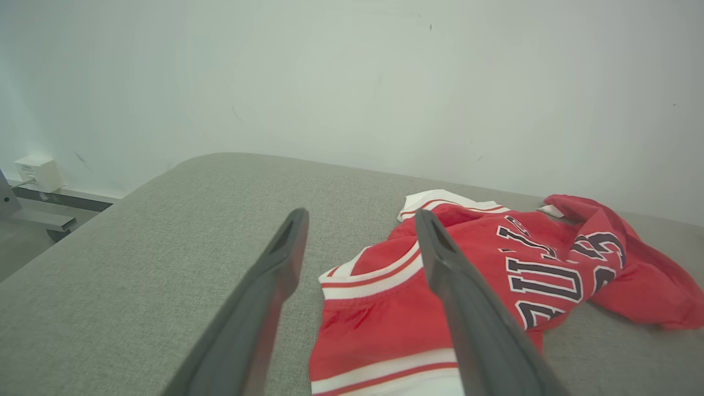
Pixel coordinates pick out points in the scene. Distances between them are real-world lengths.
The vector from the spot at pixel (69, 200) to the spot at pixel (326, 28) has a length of 89 cm.
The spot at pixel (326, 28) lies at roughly 52 cm from the camera.
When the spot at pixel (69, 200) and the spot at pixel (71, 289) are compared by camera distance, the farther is the spot at pixel (69, 200).
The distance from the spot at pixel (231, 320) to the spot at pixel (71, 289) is 25 cm.
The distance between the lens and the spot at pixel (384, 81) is 56 cm.
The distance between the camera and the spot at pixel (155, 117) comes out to 63 cm.
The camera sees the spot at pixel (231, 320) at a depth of 6 cm.
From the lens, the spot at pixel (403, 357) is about 18 cm away.
